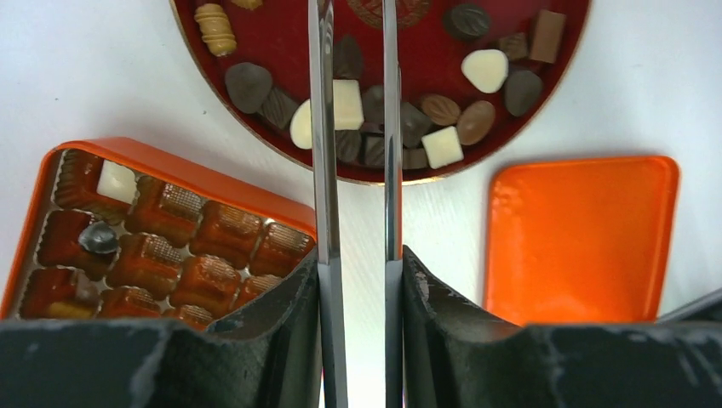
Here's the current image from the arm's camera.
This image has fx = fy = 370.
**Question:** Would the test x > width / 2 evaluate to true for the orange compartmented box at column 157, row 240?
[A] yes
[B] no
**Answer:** [B] no

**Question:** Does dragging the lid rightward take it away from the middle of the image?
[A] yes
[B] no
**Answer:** [A] yes

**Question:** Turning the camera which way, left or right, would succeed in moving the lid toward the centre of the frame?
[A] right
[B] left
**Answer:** [A] right

